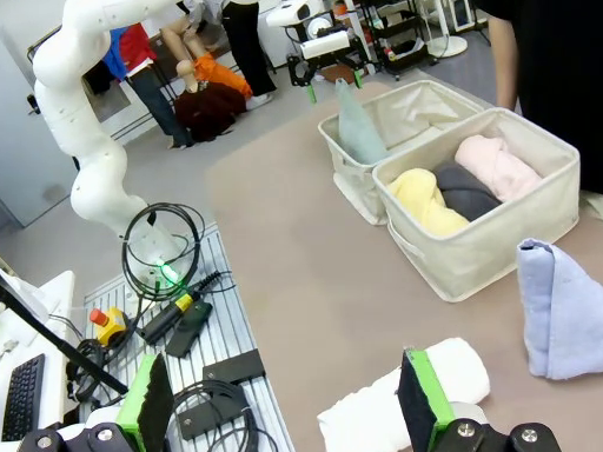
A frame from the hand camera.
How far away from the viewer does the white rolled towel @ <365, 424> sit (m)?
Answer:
About 0.46m.
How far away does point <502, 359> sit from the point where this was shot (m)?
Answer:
About 0.51m.
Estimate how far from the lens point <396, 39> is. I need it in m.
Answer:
About 3.00m.
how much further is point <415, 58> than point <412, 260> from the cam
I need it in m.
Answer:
About 2.39m.
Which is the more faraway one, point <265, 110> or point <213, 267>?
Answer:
Point <265, 110>.
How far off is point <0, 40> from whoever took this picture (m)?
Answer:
About 3.16m.
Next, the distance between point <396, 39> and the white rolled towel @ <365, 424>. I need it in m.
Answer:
About 3.11m.
